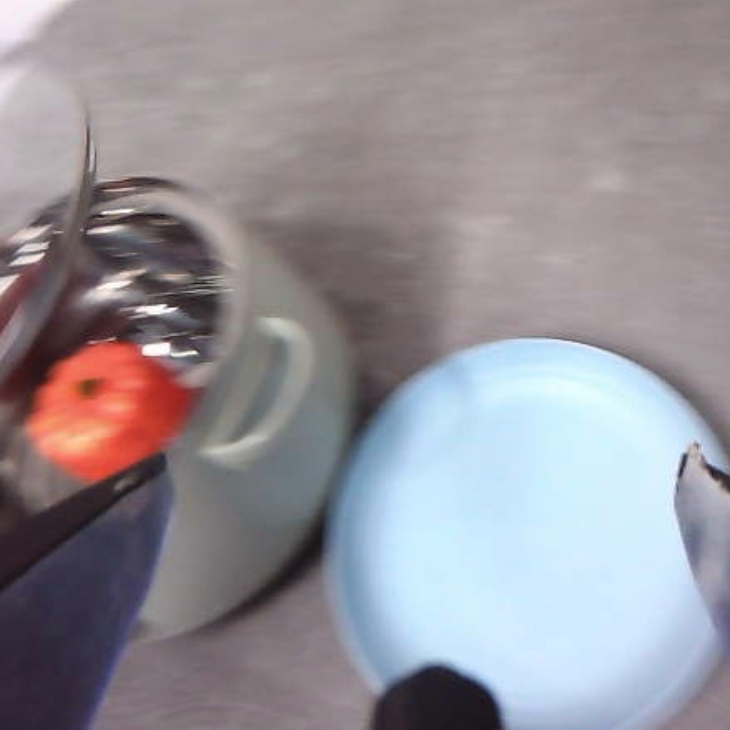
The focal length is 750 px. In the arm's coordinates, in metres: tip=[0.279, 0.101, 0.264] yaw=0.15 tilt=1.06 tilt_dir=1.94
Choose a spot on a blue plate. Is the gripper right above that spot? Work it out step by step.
Blue plate: at (506, 542)
Spot straight below the gripper: (627, 725)
Gap right in the image ≈ -0.047 m
Gap up in the image ≈ 0.084 m
Image right, in the arm's axes = (cos(yaw), sin(yaw)) = (cos(0.15), sin(0.15)) = (0.989, 0.149)
Image up, in the arm's axes = (-sin(yaw), cos(yaw)) = (-0.149, 0.989)
Move = gap right × image right + gap up × image up = -0.047 × (0.989, 0.149) + 0.084 × (-0.149, 0.989) = (-0.059, 0.076) m
Target = tip + move = (0.279, 0.101) + (-0.059, 0.076) = (0.220, 0.177) m
Distance to move = √((-0.059)² + 0.076²) = 0.096 m
Lined up (within 0.02 m)? 0.096 ≥ 0.02, so no
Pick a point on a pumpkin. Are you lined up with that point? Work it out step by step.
Pumpkin: at (110, 406)
Spot straight below the gripper: (627, 725)
Gap right in the image ≈ -0.231 m
Gap up in the image ≈ 0.145 m
Image right, in the arm's axes = (cos(yaw), sin(yaw)) = (cos(0.15), sin(0.15)) = (0.989, 0.149)
Image up, in the arm's axes = (-sin(yaw), cos(yaw)) = (-0.149, 0.989)
Move = gap right × image right + gap up × image up = -0.231 × (0.989, 0.149) + 0.145 × (-0.149, 0.989) = (-0.250, 0.109) m
Target = tip + move = (0.279, 0.101) + (-0.250, 0.109) = (0.029, 0.210) m
Distance to move = √((-0.250)² + 0.109²) = 0.273 m
Lined up (within 0.02 m)? 0.273 ≥ 0.02, so no
